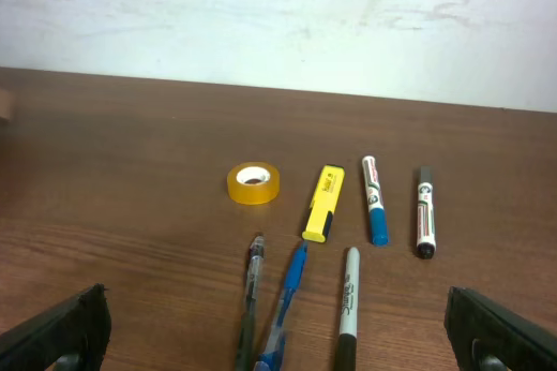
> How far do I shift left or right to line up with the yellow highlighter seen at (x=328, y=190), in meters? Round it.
Right 0.05m
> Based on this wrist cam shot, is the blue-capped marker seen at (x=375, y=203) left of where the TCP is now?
No
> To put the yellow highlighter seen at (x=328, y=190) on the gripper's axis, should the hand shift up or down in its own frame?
Down
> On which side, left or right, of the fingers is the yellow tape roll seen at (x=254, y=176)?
Left
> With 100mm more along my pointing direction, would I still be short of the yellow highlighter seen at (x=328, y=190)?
Yes
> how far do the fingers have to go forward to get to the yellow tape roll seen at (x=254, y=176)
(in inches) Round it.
11in
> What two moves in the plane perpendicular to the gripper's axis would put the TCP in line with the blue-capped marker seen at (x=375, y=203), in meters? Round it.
Right 0.09m, down 0.10m
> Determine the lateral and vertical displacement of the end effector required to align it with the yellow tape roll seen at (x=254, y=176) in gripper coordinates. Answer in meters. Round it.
Left 0.03m, down 0.09m
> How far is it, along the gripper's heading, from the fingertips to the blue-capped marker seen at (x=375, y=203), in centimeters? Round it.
24cm
